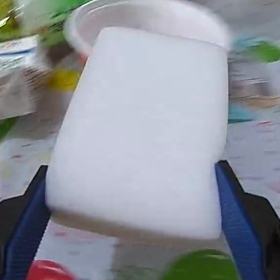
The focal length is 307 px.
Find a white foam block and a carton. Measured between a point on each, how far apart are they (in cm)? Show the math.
White foam block: pixel (147, 129), depth ≈ 12.6 cm
Carton: pixel (4, 79), depth ≈ 21.6 cm
Gap in the image plane ≈ 10.6 cm
Depth gap = 21.6 - 12.6 = 9.0 cm
Straight-line distance = sqrt(gap in the image plane^2 + depth gap^2) = sqrt(10.6^2 + 9.0^2) = 13.9 cm
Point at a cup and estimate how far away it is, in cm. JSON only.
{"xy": [147, 20], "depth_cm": 32.3}
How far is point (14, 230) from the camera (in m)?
0.07
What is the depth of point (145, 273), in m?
0.18
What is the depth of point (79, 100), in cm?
13.7
